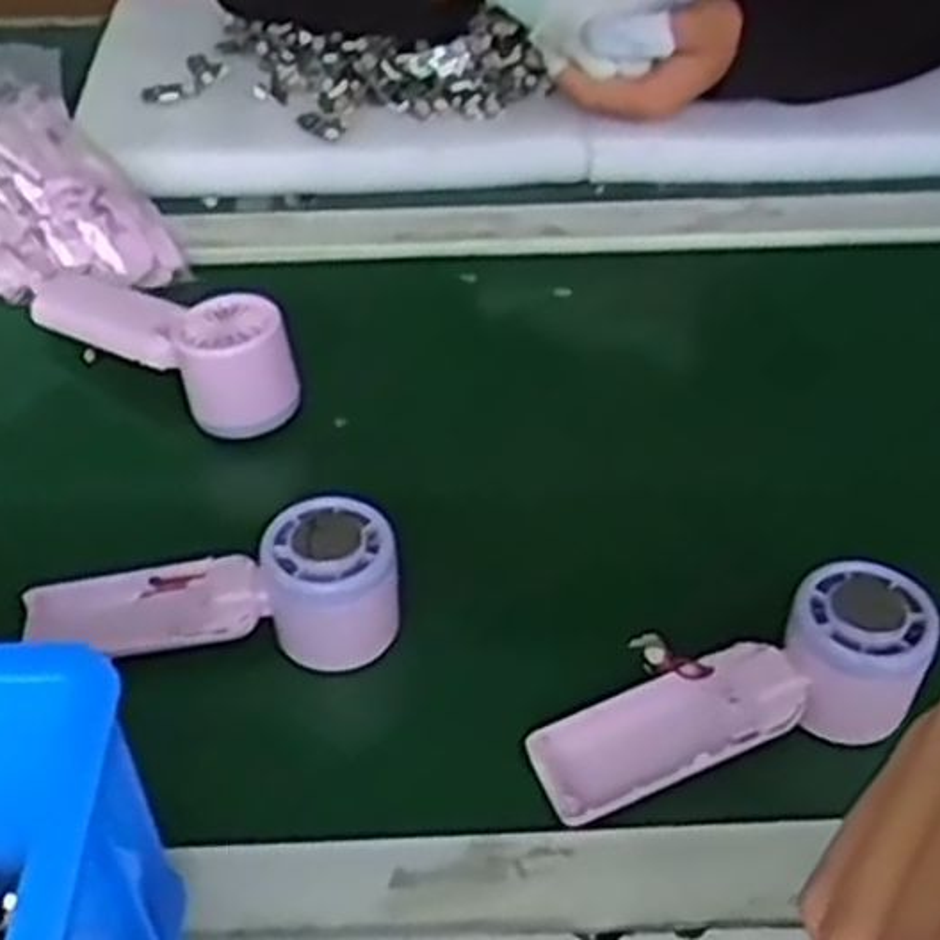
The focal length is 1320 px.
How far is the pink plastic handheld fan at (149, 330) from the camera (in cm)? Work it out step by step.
Edge pixels: (33, 320), (291, 348)
Physical span ≈ 14.0 cm
Apparent span = sqrt((291 - 33)^2 + (348 - 320)^2) = 260 px
Depth = focal length * physical span / apparent span = 1320 * 14.0 / 260 = 71.1 cm
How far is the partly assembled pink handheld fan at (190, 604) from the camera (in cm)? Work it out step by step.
Edge pixels: (23, 594), (400, 594)
Physical span ≈ 16.7 cm
Apparent span = 400 - 23 = 377 px
Depth = focal length * physical span / apparent span = 1320 * 16.7 / 377 = 58.5 cm
